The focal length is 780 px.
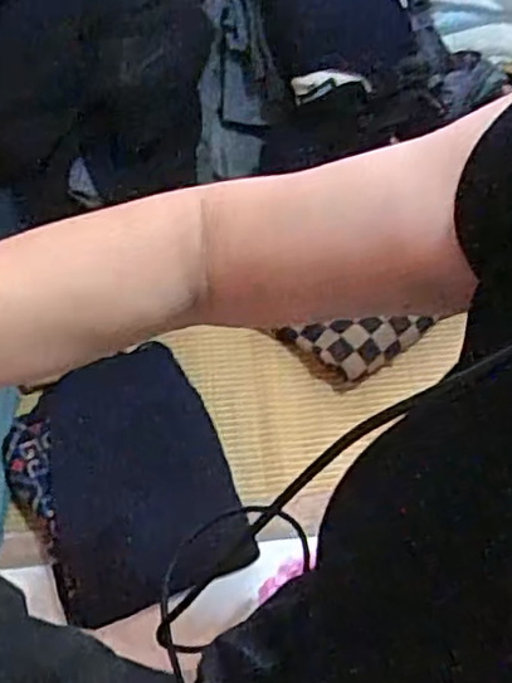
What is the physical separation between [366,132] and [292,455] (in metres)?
0.48

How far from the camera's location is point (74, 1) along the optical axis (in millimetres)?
1053

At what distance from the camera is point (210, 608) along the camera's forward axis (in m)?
0.90

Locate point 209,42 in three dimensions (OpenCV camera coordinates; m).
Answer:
(-0.067, -0.429, 1.110)

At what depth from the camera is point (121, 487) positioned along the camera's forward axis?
93.8cm

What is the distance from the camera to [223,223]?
384mm

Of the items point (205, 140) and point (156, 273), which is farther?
point (205, 140)

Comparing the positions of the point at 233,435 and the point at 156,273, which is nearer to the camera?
the point at 156,273

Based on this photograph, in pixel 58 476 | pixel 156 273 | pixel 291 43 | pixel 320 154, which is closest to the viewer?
pixel 156 273

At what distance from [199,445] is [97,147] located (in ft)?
1.55

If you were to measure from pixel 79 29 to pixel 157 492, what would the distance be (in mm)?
635

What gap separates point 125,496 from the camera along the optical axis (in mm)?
938

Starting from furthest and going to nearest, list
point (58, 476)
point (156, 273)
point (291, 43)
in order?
point (291, 43), point (58, 476), point (156, 273)

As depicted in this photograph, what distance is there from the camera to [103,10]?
1.06 m

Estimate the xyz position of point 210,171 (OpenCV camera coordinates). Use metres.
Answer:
(-0.066, -0.249, 1.135)

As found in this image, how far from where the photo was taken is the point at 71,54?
1.08 m

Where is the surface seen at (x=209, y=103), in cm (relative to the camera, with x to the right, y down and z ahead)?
(-6.5, -33.0, 107.4)

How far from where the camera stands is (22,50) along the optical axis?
105.9cm

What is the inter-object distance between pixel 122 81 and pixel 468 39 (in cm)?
59.3

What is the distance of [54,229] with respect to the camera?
377 millimetres

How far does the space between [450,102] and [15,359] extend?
36.45 inches

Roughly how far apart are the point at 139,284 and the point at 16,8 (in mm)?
831
